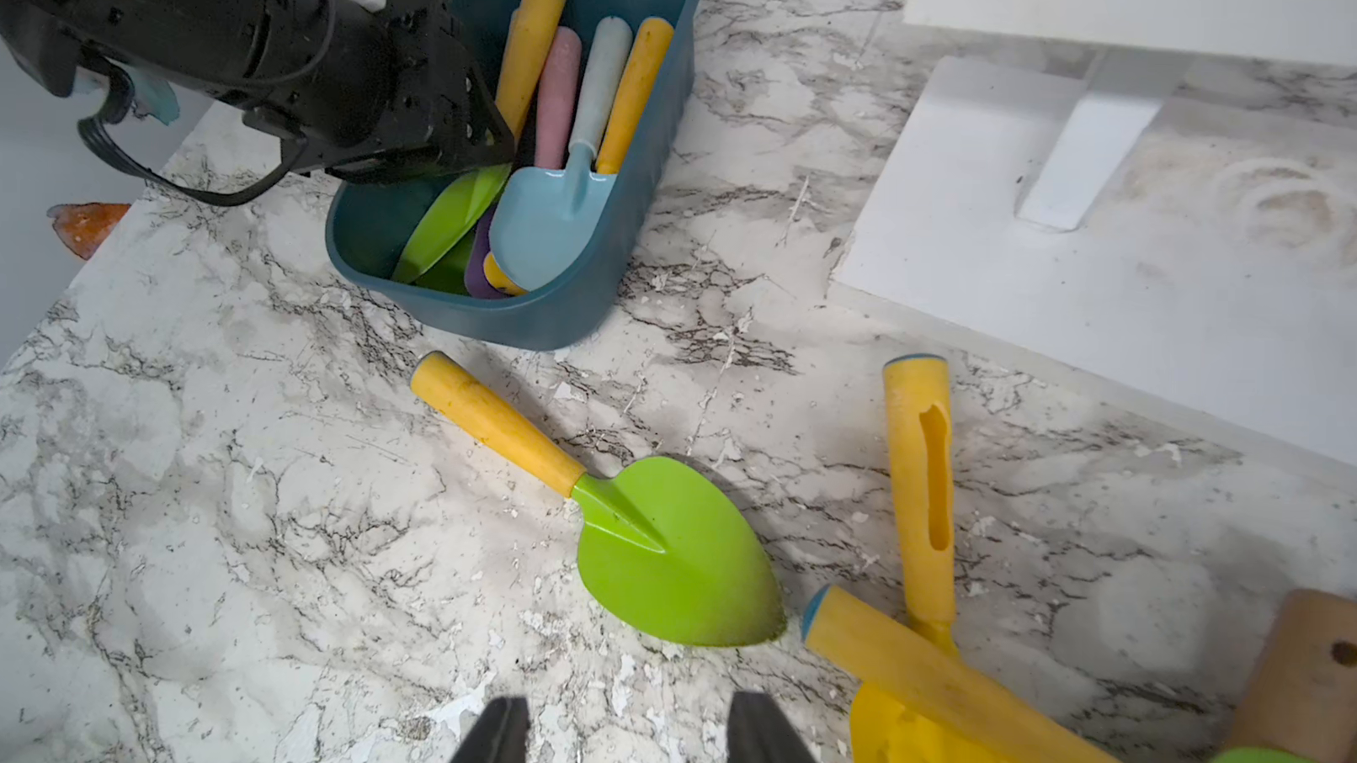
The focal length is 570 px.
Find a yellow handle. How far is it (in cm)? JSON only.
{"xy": [443, 381], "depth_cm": 28.6}
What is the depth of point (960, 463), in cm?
25.1
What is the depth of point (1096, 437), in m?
0.241
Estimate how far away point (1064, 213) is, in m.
0.255
